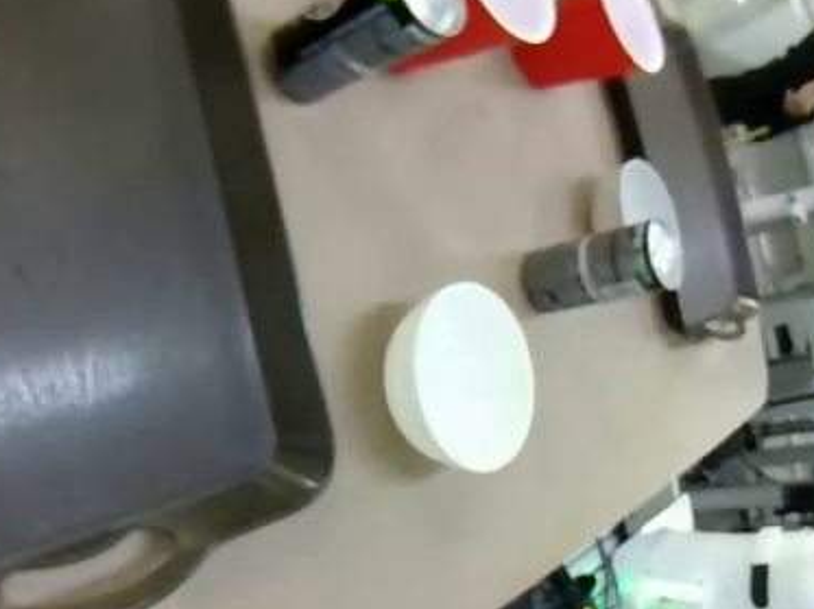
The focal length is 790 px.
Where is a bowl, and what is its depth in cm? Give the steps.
Position in the image: (461, 385)
Endpoints: (459, 282), (459, 468)
Size in pixels = 468 − 282 = 186 px
Physical size ≈ 10.8 cm
Distance from the camera = focal length × physical size ÷ size in pixels = 790 × 10.8 ÷ 186 = 45.9 cm
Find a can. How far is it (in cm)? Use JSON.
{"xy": [402, 7], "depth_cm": 36.2}
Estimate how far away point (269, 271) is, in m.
0.406
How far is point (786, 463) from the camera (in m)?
2.689
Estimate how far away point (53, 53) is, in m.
0.350
